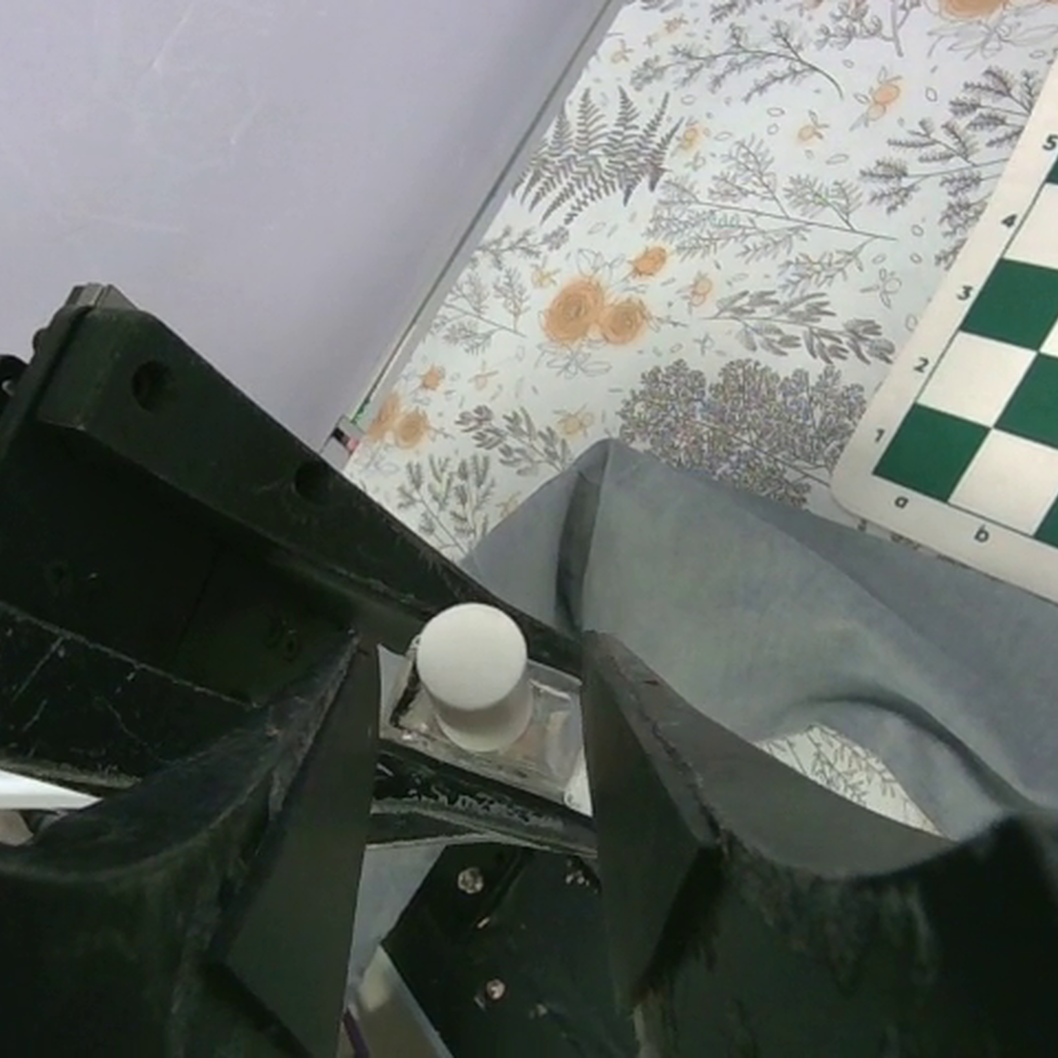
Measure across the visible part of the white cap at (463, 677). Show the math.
Actual size: about 1.5 cm
Endpoints: (419, 677), (525, 677)
Size in the image = 525 - 419 = 106 px
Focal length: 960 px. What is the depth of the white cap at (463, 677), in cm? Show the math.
Distance = focal length * actual size / size in the image = 960 * 1.5 / 106 = 13.6 cm
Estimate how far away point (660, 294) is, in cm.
54.7
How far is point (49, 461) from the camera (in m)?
0.149
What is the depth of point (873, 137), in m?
0.486
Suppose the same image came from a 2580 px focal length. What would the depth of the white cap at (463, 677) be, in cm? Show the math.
Distance = focal length * actual size / size in the image = 2580 * 1.5 / 106 = 36.5 cm
